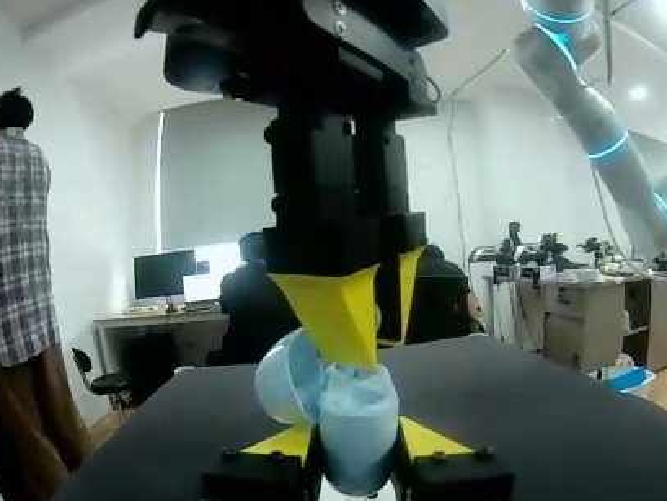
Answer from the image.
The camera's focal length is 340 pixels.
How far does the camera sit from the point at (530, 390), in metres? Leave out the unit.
0.371
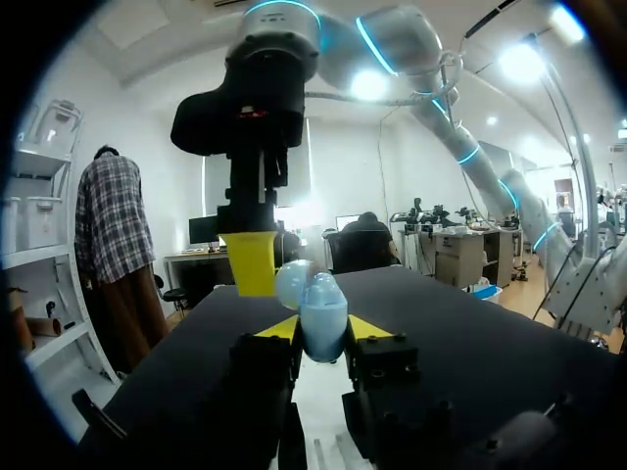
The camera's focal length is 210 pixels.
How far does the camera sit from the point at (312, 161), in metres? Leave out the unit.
2.651
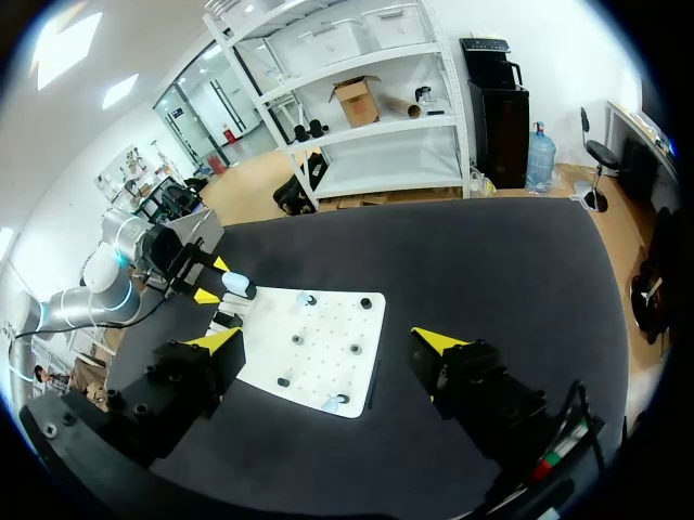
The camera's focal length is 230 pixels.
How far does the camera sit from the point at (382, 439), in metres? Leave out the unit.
0.176
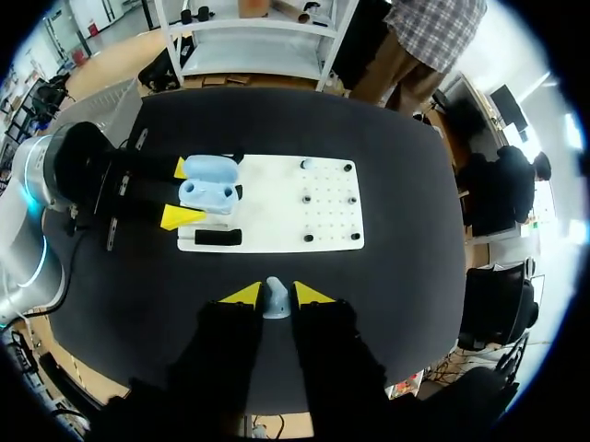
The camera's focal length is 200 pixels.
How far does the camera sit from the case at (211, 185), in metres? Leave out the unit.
0.147
